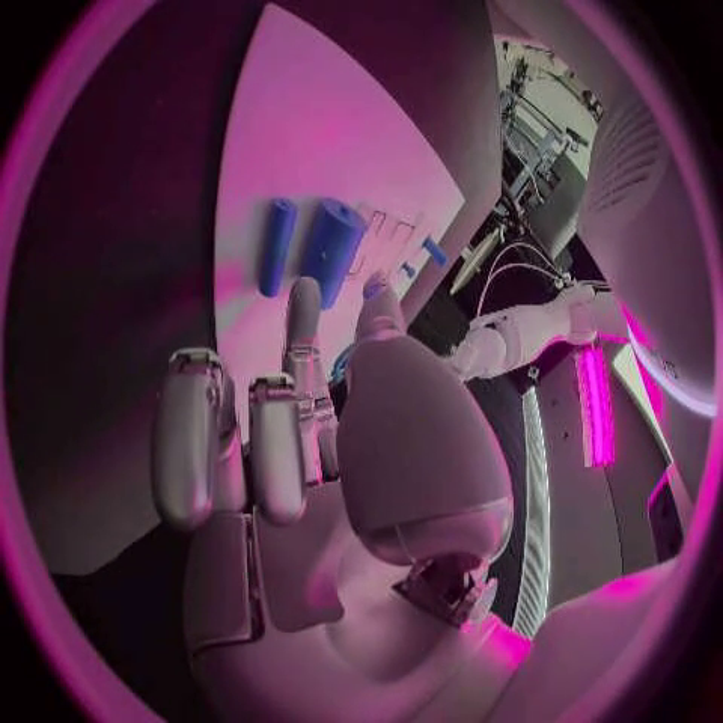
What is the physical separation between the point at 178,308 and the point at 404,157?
7.33 inches

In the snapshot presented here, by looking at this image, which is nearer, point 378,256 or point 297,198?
point 297,198

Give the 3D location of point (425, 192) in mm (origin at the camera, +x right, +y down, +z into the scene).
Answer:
(78, -153, 191)

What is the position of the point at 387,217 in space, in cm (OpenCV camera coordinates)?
(2.7, -9.8, 15.5)

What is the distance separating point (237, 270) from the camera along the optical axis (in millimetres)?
105

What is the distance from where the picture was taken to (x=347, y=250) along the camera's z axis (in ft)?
0.395

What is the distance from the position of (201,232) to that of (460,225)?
0.480 meters

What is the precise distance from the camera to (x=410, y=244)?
252 millimetres

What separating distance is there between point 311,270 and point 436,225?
0.241 meters

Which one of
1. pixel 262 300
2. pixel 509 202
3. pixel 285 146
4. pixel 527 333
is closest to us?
pixel 285 146

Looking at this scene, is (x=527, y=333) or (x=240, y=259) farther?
(x=527, y=333)

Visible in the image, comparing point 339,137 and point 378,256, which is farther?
point 378,256

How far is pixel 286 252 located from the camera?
0.114 metres

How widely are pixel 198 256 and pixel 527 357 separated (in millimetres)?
520

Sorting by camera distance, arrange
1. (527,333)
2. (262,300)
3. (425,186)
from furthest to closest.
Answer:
(527,333)
(425,186)
(262,300)

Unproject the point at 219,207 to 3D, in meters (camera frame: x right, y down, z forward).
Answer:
(-0.064, -0.058, 0.072)

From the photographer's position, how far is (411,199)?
185 millimetres

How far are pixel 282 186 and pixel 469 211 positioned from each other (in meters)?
0.439

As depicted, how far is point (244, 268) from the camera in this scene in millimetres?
108

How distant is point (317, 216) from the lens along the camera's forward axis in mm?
122

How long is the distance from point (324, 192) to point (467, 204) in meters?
0.362

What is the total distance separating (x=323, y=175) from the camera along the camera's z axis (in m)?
0.102

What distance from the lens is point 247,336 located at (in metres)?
0.151
